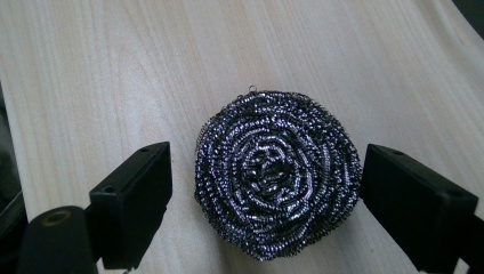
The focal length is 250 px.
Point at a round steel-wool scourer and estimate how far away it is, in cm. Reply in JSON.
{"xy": [277, 168], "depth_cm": 8.1}
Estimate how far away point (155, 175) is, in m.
0.080
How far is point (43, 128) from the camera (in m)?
0.127
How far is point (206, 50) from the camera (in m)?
0.128
